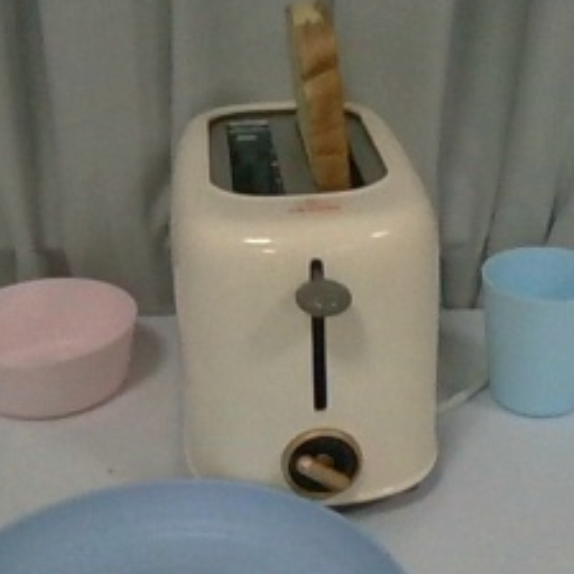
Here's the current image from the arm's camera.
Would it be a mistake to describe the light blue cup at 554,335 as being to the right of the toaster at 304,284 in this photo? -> no
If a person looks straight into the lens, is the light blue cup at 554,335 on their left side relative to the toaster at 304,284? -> yes
